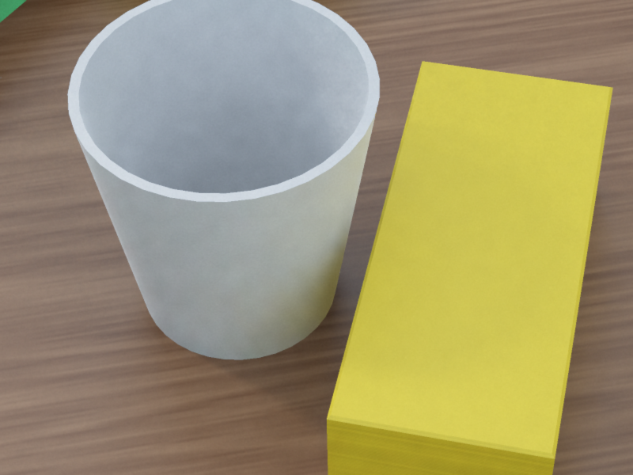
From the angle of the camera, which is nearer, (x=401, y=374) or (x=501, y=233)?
(x=401, y=374)

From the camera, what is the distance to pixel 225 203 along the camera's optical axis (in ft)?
1.451

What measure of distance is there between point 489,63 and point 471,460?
0.648 ft

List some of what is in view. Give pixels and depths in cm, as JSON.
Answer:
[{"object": "block", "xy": [472, 280], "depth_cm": 47.4}]

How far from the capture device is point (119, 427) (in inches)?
19.66

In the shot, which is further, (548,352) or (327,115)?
(327,115)

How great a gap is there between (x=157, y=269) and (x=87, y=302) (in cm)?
5.7

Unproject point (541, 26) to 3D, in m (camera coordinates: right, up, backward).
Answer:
(0.082, 0.077, -0.612)

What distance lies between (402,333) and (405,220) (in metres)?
0.042

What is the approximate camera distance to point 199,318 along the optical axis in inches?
19.54

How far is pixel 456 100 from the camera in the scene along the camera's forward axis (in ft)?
1.713

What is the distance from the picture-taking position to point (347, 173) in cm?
46.2

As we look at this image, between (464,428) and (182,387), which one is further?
(182,387)

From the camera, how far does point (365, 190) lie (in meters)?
0.560

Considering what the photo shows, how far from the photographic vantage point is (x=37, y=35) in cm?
61.4

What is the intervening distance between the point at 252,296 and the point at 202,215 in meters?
0.045

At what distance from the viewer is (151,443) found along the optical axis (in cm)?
49.5

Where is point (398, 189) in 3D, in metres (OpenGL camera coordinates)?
(0.024, 0.014, -0.498)
